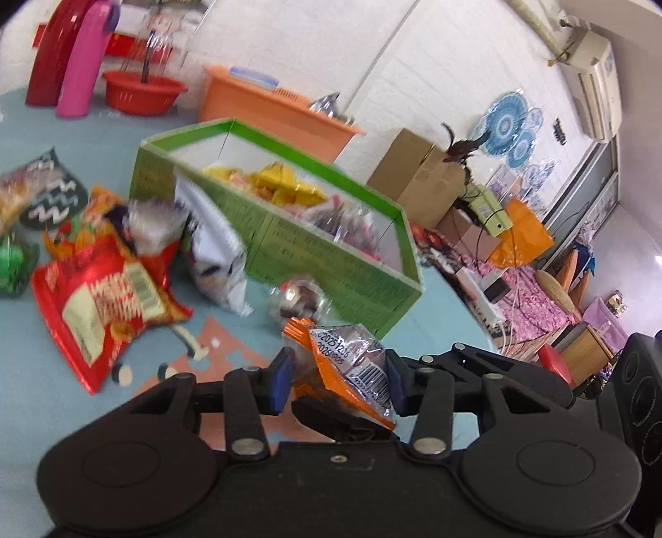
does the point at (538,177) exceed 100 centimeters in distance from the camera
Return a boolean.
true

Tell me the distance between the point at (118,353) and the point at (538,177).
187.4 centimeters

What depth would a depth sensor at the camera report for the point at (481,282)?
78.8 centimeters

